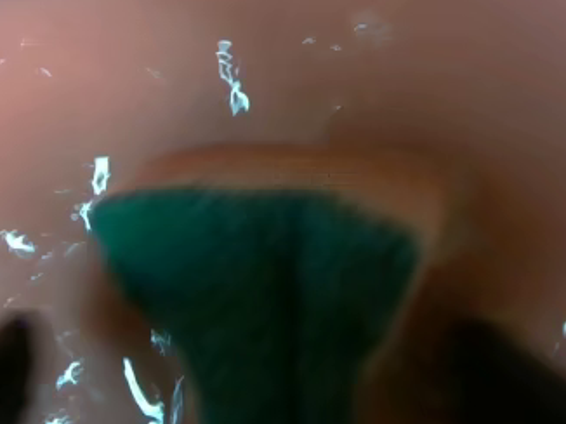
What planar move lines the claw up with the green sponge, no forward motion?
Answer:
0.004 m to the right, 0.018 m up
